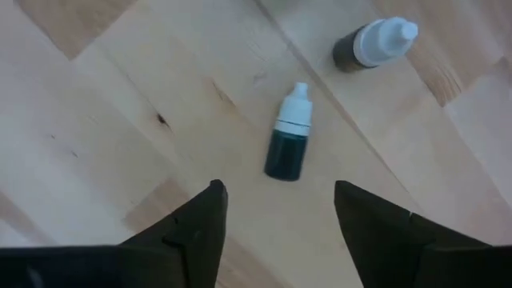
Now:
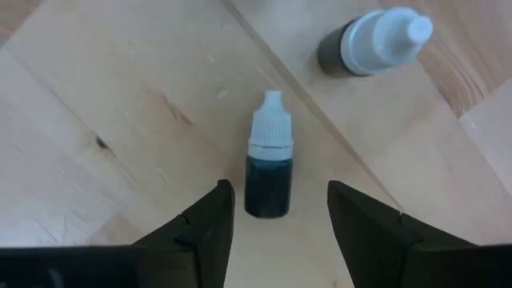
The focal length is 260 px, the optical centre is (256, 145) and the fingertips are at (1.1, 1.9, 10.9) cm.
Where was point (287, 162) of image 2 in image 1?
[305, 137]
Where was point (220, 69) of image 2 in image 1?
[258, 63]
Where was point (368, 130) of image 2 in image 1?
[371, 113]
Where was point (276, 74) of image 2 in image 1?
[300, 68]
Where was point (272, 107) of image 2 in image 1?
[299, 95]
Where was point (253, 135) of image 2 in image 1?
[280, 114]
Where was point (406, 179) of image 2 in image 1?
[402, 156]
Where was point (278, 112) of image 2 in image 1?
[303, 99]
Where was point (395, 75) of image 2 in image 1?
[391, 69]
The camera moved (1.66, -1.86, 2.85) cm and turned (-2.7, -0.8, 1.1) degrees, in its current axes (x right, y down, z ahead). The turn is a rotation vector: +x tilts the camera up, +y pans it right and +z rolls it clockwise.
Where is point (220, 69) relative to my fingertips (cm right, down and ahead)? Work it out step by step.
Same point in image 1: (258, 63)
Lens distortion: small
Without the rotation = (258, 63) rotated by (2.7, 0.8, -1.1) degrees = (260, 49)
Shift in x = 260 − 220 = 40 px
Pixels from centre = 260 − 256 = 4 px
Depth = (focal length × move right − pixels from centre × move ahead) ÷ shift = (260 × 1.66 − 4 × 2.85) ÷ 40 = (431.6 − 11.4) ÷ 40 = 420.2 ÷ 40 = 10.5 cm
Right of the camera = (x − centre x) × depth ÷ focal length = (220 − 256) × 10.5 ÷ 260 = -1.5 cm
Down from the camera = (y − centre y) × depth ÷ focal length = (69 − 145) × 10.5 ÷ 260 = -3.1 cm
Offset = (right, down, depth) − fingertips = (-1.5, -3.1, 10.5) − (1.1, 1.9, 10.9) = (-2.6, -5.0, -0.4) cm
If I closed now, would that point be between the fingertips? no
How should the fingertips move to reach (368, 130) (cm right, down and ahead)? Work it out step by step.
Same point in image 1: (371, 113)
Lens distortion: small
Without the rotation = (371, 113) rotated by (2.7, 0.8, -1.1) degrees = (375, 98)
Shift in y = 98 − 130 = -32 px
Pixels from centre = 98 − 145 = -47 px
Depth = (focal length × move down − pixels from centre × move ahead) ÷ shift = (260 × (-1.86) − (-47) × 2.85) ÷ (-32) = (-483.6 − (-133.95)) ÷ (-32) = -349.65 ÷ (-32) = 10.9 cm
Right of the camera = (x − centre x) × depth ÷ focal length = (368 − 256) × 10.9 ÷ 260 = 4.7 cm
Down from the camera = (y − centre y) × depth ÷ focal length = (130 − 145) × 10.9 ÷ 260 = -0.6 cm
Offset = (right, down, depth) − fingertips = (4.7, -0.6, 10.9) − (1.1, 1.9, 10.9) = (3.6, -2.5, 0.0) cm
If I closed now, would that point be between the fingertips? no
